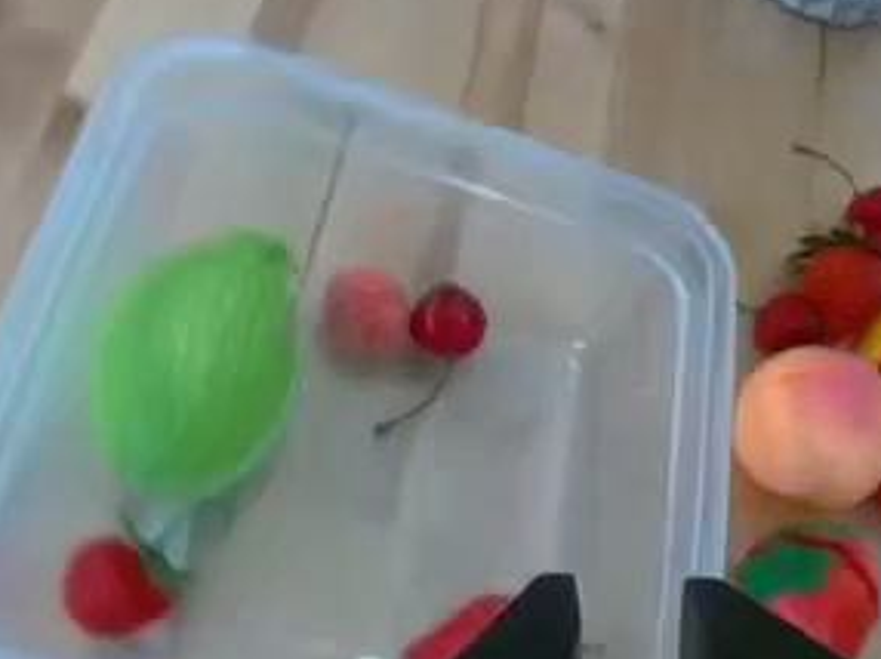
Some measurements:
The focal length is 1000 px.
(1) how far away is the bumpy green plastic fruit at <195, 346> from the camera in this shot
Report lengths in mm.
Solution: 236mm
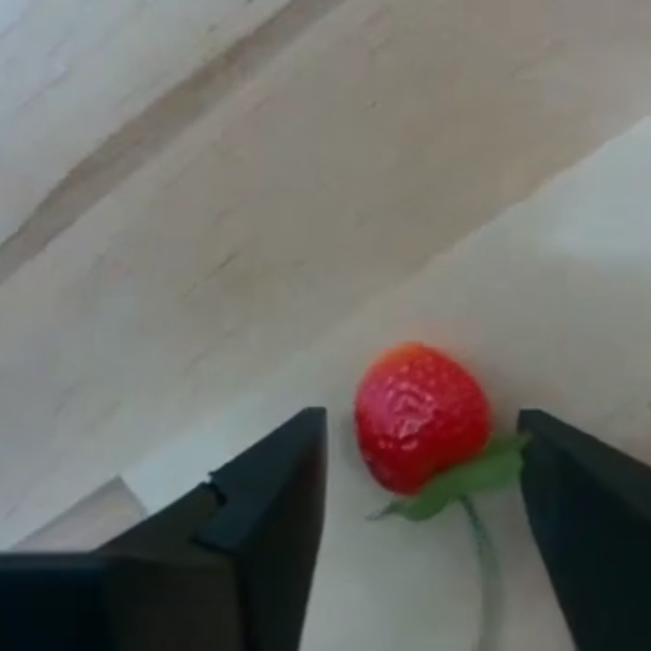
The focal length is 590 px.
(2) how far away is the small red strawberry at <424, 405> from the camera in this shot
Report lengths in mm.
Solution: 99mm
